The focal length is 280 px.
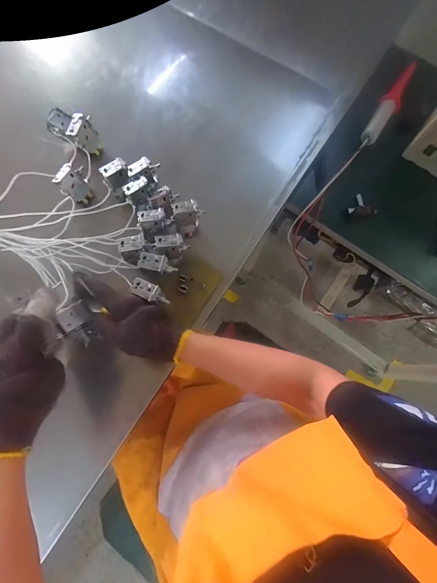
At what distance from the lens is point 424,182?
56.9cm

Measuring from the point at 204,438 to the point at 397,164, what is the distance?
0.666 metres

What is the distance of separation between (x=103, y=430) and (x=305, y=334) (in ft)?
3.134

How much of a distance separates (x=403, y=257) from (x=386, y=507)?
22.52 inches

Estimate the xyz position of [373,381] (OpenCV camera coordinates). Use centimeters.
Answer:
(68.3, 39.6, 123.2)

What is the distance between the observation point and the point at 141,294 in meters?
0.369

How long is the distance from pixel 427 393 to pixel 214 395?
1.429 metres

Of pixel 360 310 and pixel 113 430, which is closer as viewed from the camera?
pixel 113 430

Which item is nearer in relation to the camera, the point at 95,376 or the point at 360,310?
the point at 95,376

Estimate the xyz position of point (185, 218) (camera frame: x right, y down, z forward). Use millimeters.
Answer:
(-51, -114, 436)

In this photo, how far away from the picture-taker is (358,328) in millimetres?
1341

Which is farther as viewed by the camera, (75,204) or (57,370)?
(75,204)

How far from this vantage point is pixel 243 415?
0.420m

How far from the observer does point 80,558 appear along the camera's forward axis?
0.433 m

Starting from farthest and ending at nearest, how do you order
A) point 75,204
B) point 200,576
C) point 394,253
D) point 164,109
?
point 394,253, point 164,109, point 75,204, point 200,576

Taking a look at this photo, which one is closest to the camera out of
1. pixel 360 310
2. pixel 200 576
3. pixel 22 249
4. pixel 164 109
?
pixel 200 576

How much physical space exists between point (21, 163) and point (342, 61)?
2.428 feet

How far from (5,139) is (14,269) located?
35.0cm

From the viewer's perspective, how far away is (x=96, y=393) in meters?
0.540

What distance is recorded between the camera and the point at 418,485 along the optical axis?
0.187 meters

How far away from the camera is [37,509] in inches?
17.24

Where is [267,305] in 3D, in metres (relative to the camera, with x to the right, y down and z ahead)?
(0.229, 0.064, 1.302)

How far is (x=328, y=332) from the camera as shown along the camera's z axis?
1.155 m
